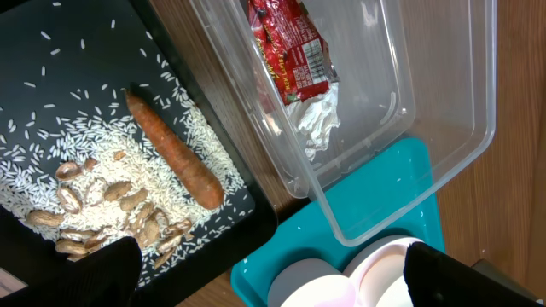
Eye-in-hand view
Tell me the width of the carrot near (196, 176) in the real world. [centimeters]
About 2.0 centimeters.
